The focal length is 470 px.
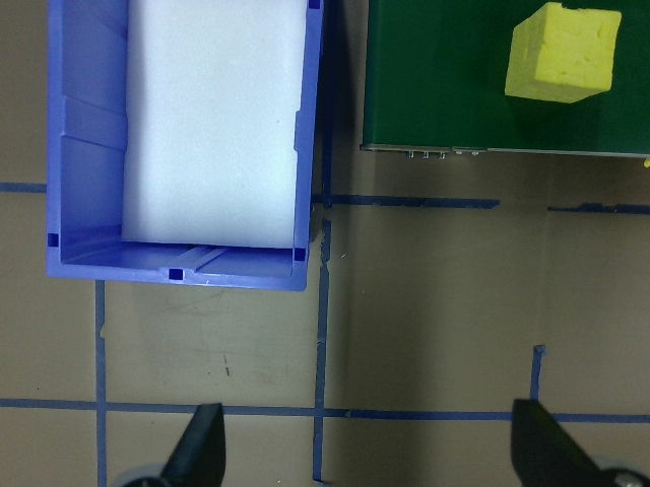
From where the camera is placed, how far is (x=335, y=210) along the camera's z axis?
0.506 meters

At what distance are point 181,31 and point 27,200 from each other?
24.4 centimetres

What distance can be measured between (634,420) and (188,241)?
0.535 meters

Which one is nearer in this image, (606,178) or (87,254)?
(87,254)

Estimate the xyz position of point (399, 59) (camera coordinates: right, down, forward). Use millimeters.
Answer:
(63, -167, 423)

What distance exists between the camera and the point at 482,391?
1.735 feet

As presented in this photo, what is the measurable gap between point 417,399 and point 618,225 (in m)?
0.290

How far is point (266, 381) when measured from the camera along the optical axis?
526mm

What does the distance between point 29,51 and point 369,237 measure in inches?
15.90

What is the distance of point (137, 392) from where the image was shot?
527 mm

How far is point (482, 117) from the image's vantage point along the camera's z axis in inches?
16.85

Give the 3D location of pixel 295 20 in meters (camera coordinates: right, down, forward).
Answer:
(-0.034, -0.220, 0.462)

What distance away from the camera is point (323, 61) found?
48.8cm

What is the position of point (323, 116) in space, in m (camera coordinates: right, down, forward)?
(-0.006, -0.135, 0.495)

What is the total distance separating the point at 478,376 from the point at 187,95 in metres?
0.433

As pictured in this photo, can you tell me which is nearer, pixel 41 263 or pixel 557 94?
pixel 557 94

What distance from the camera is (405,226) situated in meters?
0.508

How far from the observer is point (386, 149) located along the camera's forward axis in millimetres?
441

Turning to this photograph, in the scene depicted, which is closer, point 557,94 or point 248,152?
point 557,94

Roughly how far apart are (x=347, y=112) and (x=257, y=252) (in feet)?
0.575

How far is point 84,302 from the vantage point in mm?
515
